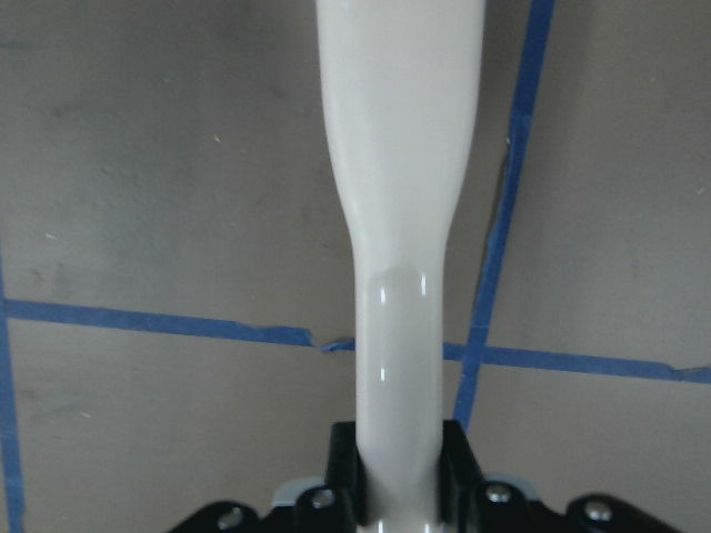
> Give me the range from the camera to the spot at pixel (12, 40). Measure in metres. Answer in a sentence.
It's roughly 0.22 m from the lens.
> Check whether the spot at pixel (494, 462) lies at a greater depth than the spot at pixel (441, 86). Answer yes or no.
yes
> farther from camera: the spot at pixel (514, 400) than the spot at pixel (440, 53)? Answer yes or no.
yes
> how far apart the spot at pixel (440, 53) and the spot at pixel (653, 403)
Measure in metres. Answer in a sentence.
They're about 0.24 m apart.
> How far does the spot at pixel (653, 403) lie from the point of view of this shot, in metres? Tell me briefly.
0.28 m, roughly.
